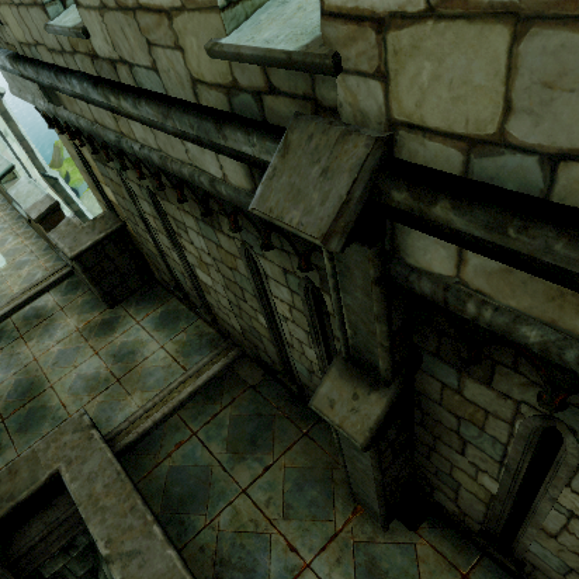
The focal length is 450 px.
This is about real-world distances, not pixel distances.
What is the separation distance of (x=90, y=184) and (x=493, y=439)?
8.63 metres

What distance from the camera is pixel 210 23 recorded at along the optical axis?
2.71m

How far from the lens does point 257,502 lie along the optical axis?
5863 mm

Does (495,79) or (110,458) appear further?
(110,458)

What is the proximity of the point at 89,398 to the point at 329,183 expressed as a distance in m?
7.05

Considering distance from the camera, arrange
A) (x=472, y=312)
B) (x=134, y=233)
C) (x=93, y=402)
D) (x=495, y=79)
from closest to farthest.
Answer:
(x=495, y=79), (x=472, y=312), (x=93, y=402), (x=134, y=233)

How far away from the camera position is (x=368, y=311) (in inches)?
124

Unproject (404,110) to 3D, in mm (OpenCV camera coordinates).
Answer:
(485, -759, 2049)

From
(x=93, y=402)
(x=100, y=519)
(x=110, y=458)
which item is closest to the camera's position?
(x=100, y=519)

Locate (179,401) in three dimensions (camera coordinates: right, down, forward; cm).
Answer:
(-184, 187, 720)

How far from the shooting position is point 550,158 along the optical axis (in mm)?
1707

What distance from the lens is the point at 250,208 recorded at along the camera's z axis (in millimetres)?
2589

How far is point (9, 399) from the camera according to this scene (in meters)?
8.07

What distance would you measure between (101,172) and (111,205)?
3.73 feet

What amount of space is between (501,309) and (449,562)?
4088mm

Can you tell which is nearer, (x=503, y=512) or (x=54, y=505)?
(x=503, y=512)

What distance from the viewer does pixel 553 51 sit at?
1.51 m

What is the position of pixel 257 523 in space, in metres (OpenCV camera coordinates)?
(-0.42, 3.10, 5.66)

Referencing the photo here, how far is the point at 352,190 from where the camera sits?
2.21 m

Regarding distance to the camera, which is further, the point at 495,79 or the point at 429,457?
the point at 429,457

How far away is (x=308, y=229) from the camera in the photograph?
2298 millimetres

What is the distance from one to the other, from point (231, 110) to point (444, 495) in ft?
14.5

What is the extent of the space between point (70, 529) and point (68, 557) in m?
0.41
